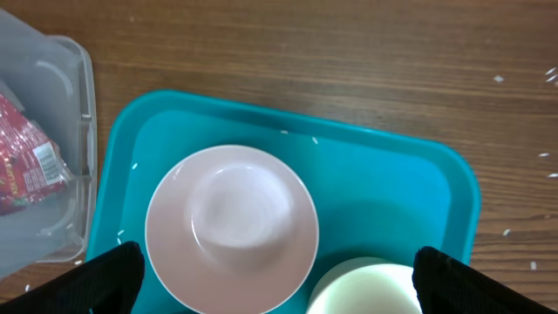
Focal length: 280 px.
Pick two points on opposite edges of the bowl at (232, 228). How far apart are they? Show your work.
True size ≈ 12.0 cm
Opposite edges: (145, 229), (318, 229)
Apparent size = 318 - 145 = 173 px
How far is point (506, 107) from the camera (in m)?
0.239
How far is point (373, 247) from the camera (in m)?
0.241
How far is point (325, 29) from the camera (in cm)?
24.4
